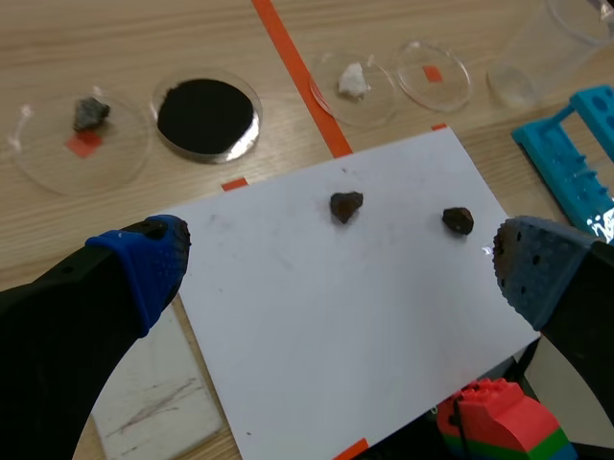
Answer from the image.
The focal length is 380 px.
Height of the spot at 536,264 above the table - 19.5 cm.
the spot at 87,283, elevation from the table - 18.5 cm.
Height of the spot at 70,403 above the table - 18.0 cm.
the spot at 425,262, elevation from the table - 0.0 cm.
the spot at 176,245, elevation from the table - 16.1 cm.
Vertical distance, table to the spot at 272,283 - 0.0 cm.
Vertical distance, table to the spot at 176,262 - 15.9 cm.
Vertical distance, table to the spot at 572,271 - 20.5 cm.
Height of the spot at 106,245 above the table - 17.8 cm.
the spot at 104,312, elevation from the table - 17.8 cm.
